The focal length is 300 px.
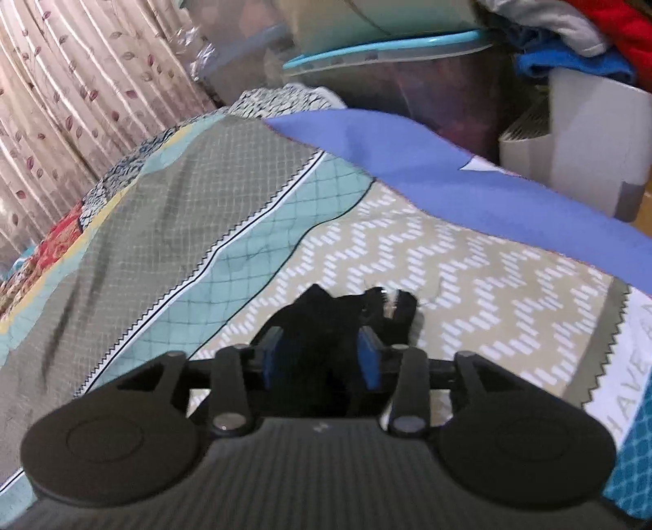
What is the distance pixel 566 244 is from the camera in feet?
0.608

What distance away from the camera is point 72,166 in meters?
0.792

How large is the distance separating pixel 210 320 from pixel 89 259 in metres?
0.280

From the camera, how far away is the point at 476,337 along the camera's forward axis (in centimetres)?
18.4

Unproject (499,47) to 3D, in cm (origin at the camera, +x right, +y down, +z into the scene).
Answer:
(24.5, -29.2, 27.9)

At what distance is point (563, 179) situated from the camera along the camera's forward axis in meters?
0.255

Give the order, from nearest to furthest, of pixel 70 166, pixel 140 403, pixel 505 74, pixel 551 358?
pixel 140 403
pixel 551 358
pixel 505 74
pixel 70 166

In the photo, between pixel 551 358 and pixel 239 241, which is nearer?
pixel 551 358

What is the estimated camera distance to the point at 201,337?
0.300 meters

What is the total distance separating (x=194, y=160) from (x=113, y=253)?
199 millimetres

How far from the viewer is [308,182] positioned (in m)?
0.366

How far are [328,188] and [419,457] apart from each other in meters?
0.334

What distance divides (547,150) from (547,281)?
196mm

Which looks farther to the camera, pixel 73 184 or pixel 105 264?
pixel 73 184

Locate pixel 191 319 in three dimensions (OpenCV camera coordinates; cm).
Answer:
(-14.7, 6.5, 32.1)

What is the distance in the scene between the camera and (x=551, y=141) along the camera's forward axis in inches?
10.11

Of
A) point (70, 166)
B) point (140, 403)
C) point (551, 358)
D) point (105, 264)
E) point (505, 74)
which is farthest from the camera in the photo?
point (70, 166)

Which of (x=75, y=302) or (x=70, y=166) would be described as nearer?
(x=75, y=302)

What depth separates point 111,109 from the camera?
0.776 meters

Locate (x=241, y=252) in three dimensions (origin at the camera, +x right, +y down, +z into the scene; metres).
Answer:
(-0.094, -0.011, 0.355)

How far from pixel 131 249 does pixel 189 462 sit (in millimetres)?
438

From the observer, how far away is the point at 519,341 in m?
0.166

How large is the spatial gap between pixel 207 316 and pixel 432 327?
9.15 inches
